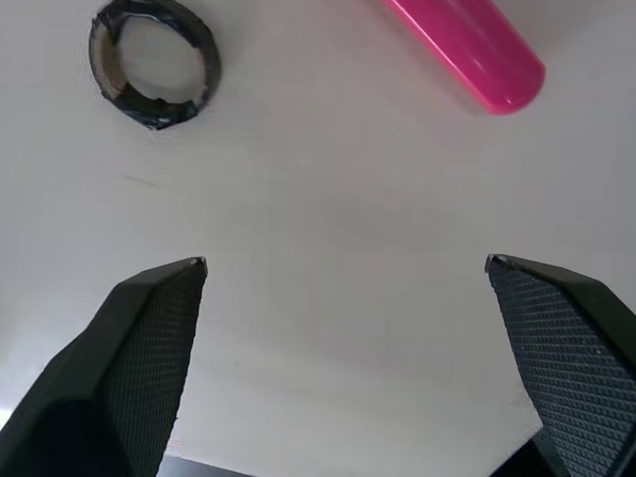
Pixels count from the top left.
1. What depth would a depth sensor at the camera report for point 134,419 (centimetres)? Number only.
7
2. What depth would a depth sensor at the camera report for point 152,292 (centimetres)? Number only.
7
3. What depth would a depth sensor at the camera report for point 211,69 (centimetres)? Number only.
13
4. What depth would a depth sensor at the camera report for point 163,180 (centimetres)? Number only.
17
